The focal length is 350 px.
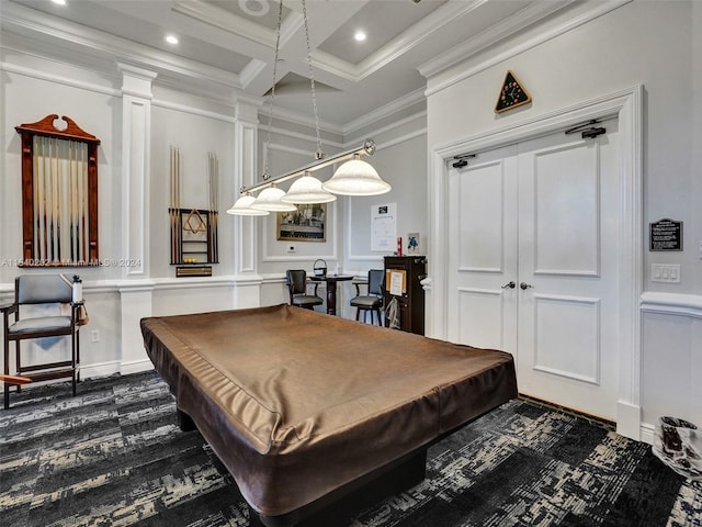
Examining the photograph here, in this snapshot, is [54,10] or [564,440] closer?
[564,440]

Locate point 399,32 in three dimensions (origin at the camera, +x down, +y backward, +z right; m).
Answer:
(-2.27, -3.39, 0.48)

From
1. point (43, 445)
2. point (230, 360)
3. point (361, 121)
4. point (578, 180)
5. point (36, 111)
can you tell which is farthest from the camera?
point (361, 121)

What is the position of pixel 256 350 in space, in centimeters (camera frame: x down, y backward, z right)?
(45, -179, -49)

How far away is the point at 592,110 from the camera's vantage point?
8.29 feet

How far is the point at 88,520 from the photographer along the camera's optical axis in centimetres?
160

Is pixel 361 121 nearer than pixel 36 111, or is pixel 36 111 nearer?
pixel 36 111

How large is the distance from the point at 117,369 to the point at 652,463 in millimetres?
4534

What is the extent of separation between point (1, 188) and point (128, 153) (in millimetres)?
1085

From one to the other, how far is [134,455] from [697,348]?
3.53 metres

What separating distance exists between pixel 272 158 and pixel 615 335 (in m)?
4.45

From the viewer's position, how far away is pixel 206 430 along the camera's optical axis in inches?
46.1

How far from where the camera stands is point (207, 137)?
4.29 m

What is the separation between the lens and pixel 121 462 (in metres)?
2.05

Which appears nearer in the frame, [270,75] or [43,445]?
[43,445]

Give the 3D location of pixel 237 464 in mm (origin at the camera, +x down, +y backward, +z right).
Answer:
(552, -947, -311)

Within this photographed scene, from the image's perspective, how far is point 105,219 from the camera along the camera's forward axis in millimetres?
3648

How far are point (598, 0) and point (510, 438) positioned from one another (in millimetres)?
3164

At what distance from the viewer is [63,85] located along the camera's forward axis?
340 cm

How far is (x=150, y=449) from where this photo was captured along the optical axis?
2.20 meters

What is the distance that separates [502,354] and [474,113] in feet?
8.31

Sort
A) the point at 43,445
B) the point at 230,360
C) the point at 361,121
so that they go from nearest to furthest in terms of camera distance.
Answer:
the point at 230,360
the point at 43,445
the point at 361,121

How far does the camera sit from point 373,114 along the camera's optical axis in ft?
16.5
